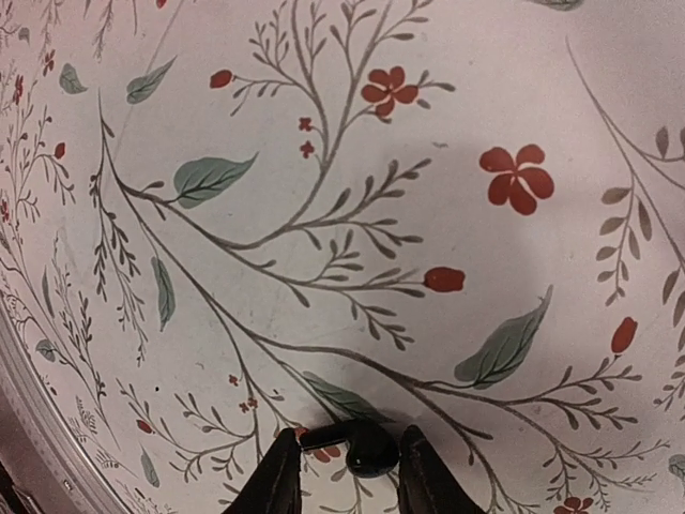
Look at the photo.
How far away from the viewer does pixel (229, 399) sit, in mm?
114 millimetres.

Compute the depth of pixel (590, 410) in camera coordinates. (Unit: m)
0.076 metres.

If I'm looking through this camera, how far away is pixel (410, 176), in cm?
8.2 centimetres.

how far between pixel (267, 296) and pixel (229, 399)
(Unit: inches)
1.7 inches.

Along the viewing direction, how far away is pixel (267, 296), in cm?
10.1 centimetres.

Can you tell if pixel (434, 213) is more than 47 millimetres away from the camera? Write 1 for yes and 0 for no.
1

